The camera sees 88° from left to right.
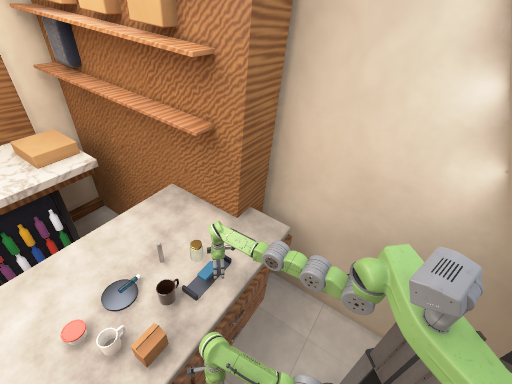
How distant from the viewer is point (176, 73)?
1.541 meters

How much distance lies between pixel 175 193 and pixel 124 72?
35.16 inches

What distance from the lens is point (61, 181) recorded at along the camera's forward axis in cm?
197.2

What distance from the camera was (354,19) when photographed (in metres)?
1.285

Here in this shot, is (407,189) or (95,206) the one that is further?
(95,206)

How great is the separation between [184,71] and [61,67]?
1346mm

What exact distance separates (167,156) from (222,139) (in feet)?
1.996

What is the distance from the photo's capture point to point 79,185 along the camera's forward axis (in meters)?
2.886

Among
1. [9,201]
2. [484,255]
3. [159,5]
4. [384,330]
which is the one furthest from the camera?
[384,330]

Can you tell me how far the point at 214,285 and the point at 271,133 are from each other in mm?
1025

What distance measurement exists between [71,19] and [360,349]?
306.8 centimetres

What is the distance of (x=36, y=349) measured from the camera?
1.138m

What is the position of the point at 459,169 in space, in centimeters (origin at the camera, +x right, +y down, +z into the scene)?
(102.9, -11.4, 134.6)

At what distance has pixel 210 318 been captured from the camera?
4.302ft

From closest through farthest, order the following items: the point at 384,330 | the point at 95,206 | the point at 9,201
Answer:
1. the point at 9,201
2. the point at 384,330
3. the point at 95,206

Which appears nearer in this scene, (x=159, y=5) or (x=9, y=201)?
(x=159, y=5)

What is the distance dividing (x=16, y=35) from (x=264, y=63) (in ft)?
6.574

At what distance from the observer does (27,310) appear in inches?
49.61

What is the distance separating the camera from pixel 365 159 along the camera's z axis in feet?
5.204

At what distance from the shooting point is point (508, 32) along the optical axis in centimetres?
103.5

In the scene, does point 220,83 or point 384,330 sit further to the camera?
point 384,330

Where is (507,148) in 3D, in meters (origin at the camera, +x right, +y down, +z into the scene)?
(1.138, -0.197, 1.204)

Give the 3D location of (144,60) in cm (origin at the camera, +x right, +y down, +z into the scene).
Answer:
(-68.4, -80.7, 163.3)
